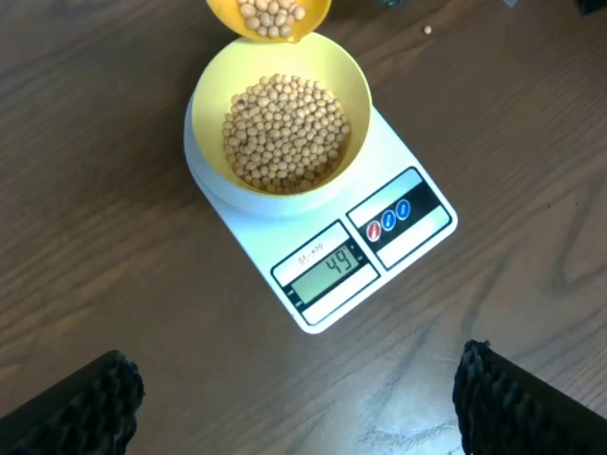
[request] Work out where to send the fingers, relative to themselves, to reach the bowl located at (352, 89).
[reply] It's 3.9 centimetres to the right, 3.3 centimetres up and 22.8 centimetres forward.
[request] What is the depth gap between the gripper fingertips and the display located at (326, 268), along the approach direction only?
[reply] 20.0 centimetres along the approach axis.
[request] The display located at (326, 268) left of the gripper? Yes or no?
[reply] no
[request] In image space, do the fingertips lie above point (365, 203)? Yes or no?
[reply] No.
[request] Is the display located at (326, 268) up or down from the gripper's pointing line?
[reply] In the gripper's own frame, the vertical direction toward the display located at (326, 268) is down.
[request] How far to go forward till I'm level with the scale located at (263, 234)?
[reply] Approx. 21.3 centimetres.
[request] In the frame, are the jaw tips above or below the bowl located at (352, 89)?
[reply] The jaw tips appear below the bowl located at (352, 89) in the frame.
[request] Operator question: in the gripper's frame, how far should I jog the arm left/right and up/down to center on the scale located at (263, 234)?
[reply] To line the gripper up with the scale located at (263, 234) in its own frame, it should move 2.6 centimetres to the left and 7.2 centimetres down.
